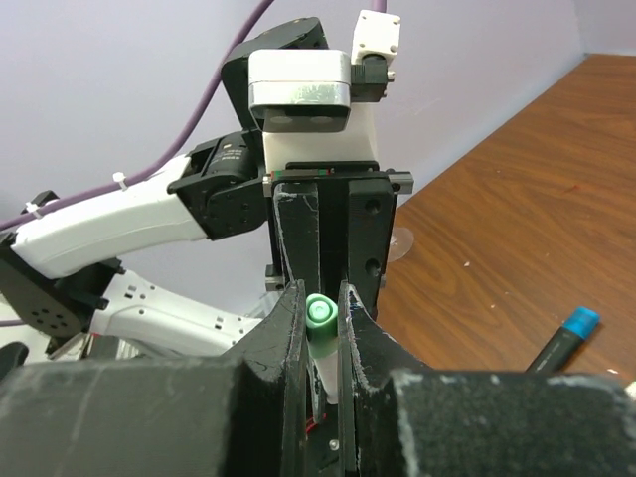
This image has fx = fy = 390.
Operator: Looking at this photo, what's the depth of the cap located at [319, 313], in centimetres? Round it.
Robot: Approximately 12 centimetres.
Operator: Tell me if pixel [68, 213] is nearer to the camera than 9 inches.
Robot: No.
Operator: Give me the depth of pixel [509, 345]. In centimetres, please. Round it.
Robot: Approximately 46 centimetres.
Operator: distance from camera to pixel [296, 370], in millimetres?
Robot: Approximately 71 millimetres.
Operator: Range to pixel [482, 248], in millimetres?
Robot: Approximately 567 millimetres.
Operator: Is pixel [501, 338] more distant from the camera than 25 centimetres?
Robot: Yes.
